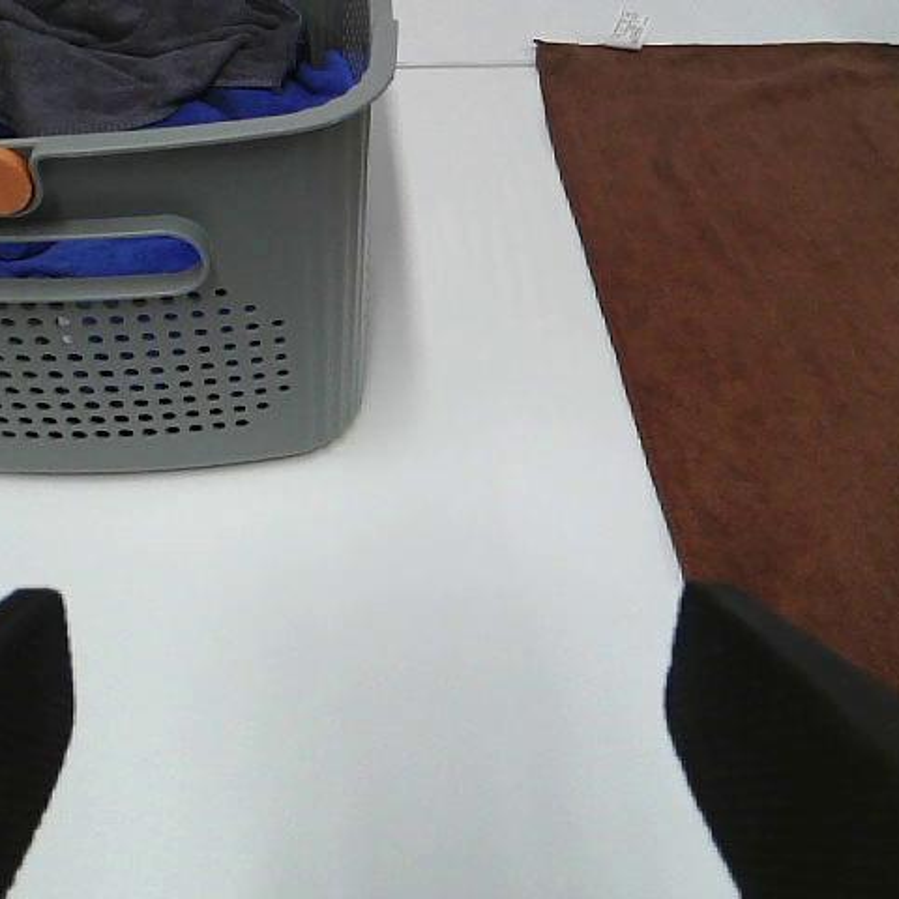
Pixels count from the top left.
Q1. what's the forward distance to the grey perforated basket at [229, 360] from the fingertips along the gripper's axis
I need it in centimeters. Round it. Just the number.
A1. 27

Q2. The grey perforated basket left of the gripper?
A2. Yes

